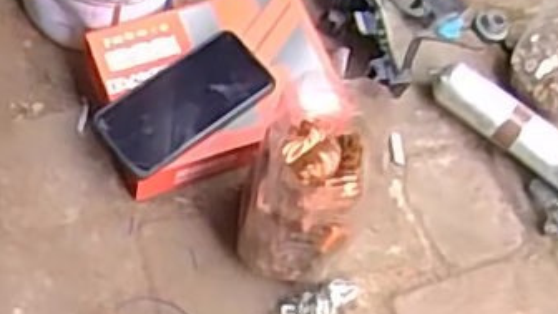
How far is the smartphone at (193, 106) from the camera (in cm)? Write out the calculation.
Edges: (108, 152), (256, 58)
Real span across the line of sight ≈ 15.5 cm
Span in the image = √((256 − 108)² + (152 − 58)²) = 175 px
Focal length ≈ 930 px
Depth = focal length × real span / span in the image = 930 × 15.5 / 175 = 82.4 cm
